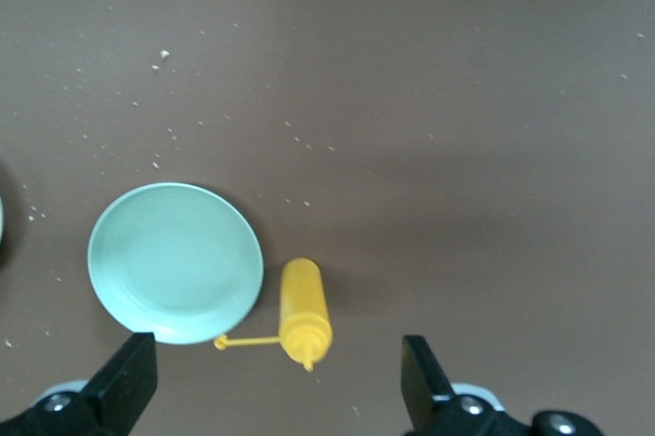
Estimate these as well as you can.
Q1. On which side, left or right, of the fingers is the mint-green plate located at [174, 258]?
A1. left

Q2. Check the distance from my fingertips to the yellow mustard bottle located at [304, 339].
A2. around 22 cm

